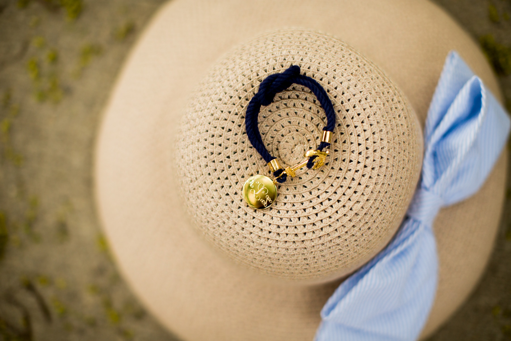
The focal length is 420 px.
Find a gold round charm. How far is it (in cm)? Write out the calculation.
Pixel: (259, 191)
Edge pixels: (245, 181), (273, 203)
Size in pixels = √((273 - 245)² + (203 - 181)²) = 36 px
True size ≈ 2.4 cm
Distance from the camera = focal length · true size / size in pixels = 420 · 2.4 / 36 = 28.0 cm
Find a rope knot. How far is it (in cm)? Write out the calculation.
Pixel: (276, 84)
Edge pixels: (257, 99), (299, 66)
Size in pixels = √((299 - 257)² + (99 - 66)²) = 53 px
True size ≈ 3.5 cm
Distance from the camera = focal length · true size / size in pixels = 420 · 3.5 / 53 = 27.7 cm
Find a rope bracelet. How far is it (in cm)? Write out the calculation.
Pixel: (267, 99)
Edge pixels: (283, 71), (295, 175)
Size in pixels = √((295 - 283)² + (175 - 71)²) = 105 px
True size ≈ 7.1 cm
Distance from the camera = focal length · true size / size in pixels = 420 · 7.1 / 105 = 28.4 cm
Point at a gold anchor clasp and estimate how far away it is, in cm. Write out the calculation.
Pixel: (301, 164)
Edge pixels: (271, 171), (327, 154)
Size in pixels = √((327 - 271)² + (171 - 154)²) = 59 px
True size ≈ 4.0 cm
Distance from the camera = focal length · true size / size in pixels = 420 · 4.0 / 59 = 28.5 cm
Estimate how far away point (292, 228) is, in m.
0.295
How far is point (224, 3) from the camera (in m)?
0.396
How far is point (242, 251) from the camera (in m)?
0.313
